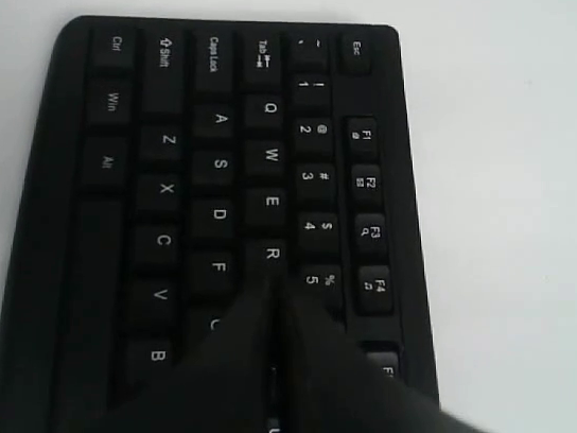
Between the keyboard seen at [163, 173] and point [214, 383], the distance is 12.4 cm.
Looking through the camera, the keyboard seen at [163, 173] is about 18.4 cm away.
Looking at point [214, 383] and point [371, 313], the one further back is point [371, 313].
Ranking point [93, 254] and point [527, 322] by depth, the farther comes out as point [527, 322].
